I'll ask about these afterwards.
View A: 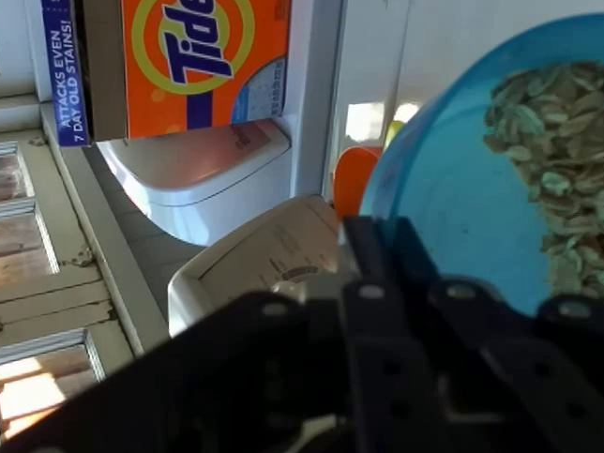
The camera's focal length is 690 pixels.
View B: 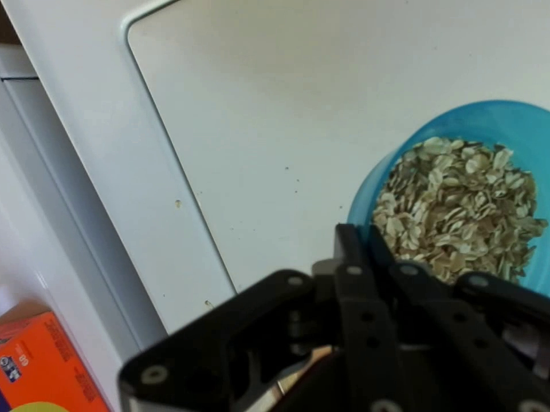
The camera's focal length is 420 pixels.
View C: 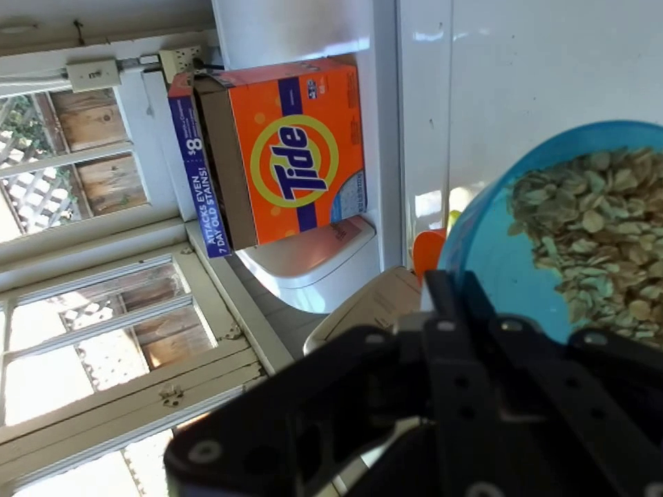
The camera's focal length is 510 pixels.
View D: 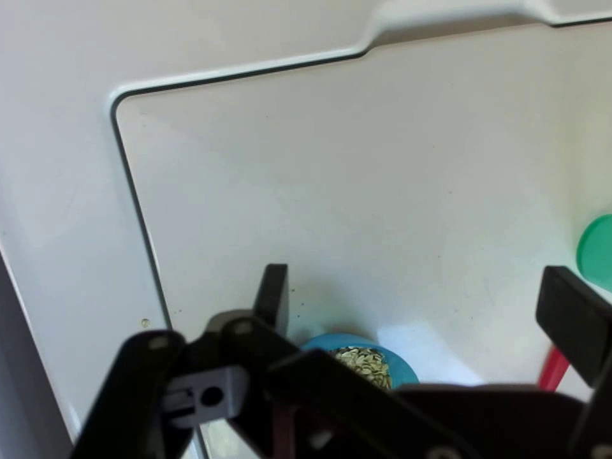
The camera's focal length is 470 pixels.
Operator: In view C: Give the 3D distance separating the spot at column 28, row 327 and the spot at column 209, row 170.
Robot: Approximately 0.908 meters.
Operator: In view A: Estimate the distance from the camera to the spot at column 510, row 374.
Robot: Approximately 0.100 meters.
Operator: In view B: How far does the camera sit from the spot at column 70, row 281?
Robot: Approximately 0.429 meters.
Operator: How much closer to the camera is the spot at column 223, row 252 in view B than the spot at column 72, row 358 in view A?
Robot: 0.650 meters.
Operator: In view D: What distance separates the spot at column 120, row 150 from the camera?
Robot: Approximately 0.308 meters.
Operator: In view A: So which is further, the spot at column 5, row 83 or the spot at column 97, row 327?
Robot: The spot at column 5, row 83.
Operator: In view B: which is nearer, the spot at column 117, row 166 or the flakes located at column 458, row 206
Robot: The flakes located at column 458, row 206.
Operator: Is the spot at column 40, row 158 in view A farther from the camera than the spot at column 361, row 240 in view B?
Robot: Yes.
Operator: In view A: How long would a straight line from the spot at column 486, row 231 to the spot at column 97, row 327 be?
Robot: Approximately 0.895 meters.
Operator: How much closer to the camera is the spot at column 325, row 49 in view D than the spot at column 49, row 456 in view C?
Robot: 0.588 meters.
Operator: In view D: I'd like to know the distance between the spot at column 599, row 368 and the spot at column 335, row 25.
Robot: Approximately 0.270 meters.
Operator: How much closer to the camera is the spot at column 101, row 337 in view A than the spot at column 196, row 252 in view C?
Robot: 0.454 meters.
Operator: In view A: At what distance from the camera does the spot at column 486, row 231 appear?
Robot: Approximately 0.195 meters.
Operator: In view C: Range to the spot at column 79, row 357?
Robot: Approximately 1.205 meters.
